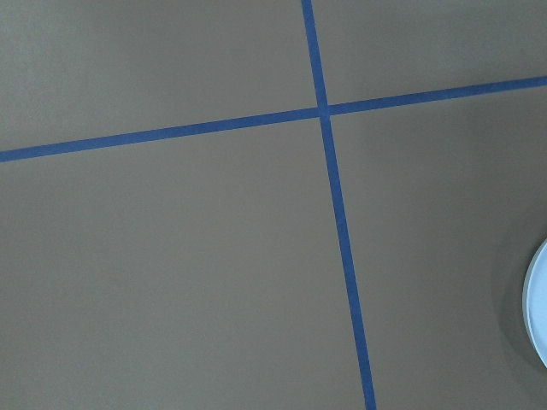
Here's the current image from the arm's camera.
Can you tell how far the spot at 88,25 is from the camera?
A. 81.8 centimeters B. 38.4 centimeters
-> B
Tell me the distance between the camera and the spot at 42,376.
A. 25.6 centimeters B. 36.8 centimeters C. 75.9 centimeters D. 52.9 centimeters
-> B
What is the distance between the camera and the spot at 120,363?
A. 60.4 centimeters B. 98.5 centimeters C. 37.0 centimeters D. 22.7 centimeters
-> C
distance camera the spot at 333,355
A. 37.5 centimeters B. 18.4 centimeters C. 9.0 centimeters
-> A
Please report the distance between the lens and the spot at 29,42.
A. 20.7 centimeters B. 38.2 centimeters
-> B
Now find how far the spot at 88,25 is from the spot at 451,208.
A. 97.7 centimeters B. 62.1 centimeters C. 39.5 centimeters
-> C
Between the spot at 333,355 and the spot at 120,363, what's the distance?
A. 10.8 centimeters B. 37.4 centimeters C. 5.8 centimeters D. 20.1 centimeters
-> D
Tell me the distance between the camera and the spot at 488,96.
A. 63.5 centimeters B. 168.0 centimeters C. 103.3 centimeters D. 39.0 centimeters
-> D
